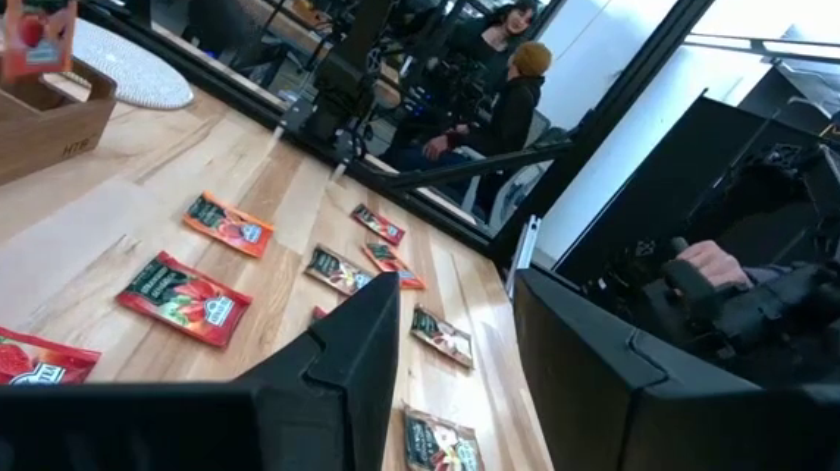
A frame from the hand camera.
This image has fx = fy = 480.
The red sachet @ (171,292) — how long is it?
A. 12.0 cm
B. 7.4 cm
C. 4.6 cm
B
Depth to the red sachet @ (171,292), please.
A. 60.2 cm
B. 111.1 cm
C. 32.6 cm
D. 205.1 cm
C
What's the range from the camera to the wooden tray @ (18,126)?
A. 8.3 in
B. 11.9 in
B
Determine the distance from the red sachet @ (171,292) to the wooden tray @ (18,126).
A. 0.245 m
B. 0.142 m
B
